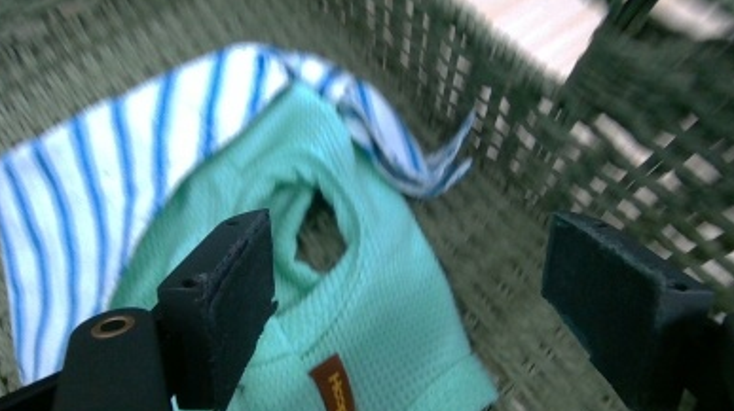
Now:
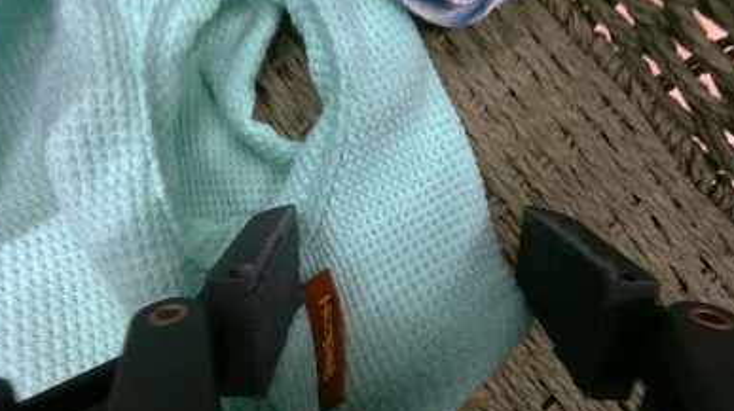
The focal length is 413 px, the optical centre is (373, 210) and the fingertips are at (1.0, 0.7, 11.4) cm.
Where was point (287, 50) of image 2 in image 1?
[320, 216]
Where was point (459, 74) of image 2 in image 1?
[436, 227]
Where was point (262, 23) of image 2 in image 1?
[300, 198]
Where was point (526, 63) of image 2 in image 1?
[482, 217]
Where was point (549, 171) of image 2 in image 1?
[505, 292]
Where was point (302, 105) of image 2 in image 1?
[327, 251]
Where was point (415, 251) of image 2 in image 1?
[405, 342]
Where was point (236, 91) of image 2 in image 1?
[284, 241]
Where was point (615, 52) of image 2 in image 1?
[542, 207]
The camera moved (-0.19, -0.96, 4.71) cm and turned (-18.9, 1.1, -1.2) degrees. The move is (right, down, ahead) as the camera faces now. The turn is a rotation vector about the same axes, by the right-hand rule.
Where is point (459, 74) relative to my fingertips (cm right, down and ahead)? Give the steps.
Match in image 1: (436, 227)
Lens distortion: small
Corrected for the turn = (436, 227) rotated by (18.9, -1.1, 1.2) degrees = (431, 89)
Disparity in x = 431 − 459 = -28 px
Pixels from centre = 431 − 373 = 58 px
Depth = (focal length × move right − pixels from centre × move ahead) ÷ disparity = (413 × (-0.19) − 58 × 4.71) ÷ (-28) = (-78.47 − 273.18) ÷ (-28) = -351.65 ÷ (-28) = 12.6 cm
Right of the camera = (x − centre x) × depth ÷ focal length = (459 − 373) × 12.6 ÷ 413 = 2.6 cm
Down from the camera = (y − centre y) × depth ÷ focal length = (74 − 210) × 12.6 ÷ 413 = -4.1 cm
From the fingertips = (right, down, depth) − fingertips = (2.6, -4.1, 12.6) − (1.0, 0.7, 11.4) = (1.6, -4.8, 1.2) cm
Between the fingers? no
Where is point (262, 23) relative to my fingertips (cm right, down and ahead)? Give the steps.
Match in image 1: (300, 198)
Lens distortion: small
Corrected for the turn = (300, 198) rotated by (18.9, -1.1, 1.2) degrees = (288, 53)
Disparity in y = 53 − 23 = 30 px
Pixels from centre = 53 − 210 = -157 px
Depth = (focal length × move down − pixels from centre × move ahead) ÷ disparity = (413 × (-0.96) − (-157) × 4.71) ÷ 30 = (-396.48 − (-739.47)) ÷ 30 = 342.99 ÷ 30 = 11.4 cm
Right of the camera = (x − centre x) × depth ÷ focal length = (262 − 373) × 11.4 ÷ 413 = -3.1 cm
Down from the camera = (y − centre y) × depth ÷ focal length = (23 − 210) × 11.4 ÷ 413 = -5.2 cm
From the fingertips = (right, down, depth) − fingertips = (-3.1, -5.2, 11.4) − (1.0, 0.7, 11.4) = (-4.1, -5.9, 0.0) cm
Between the fingers? no
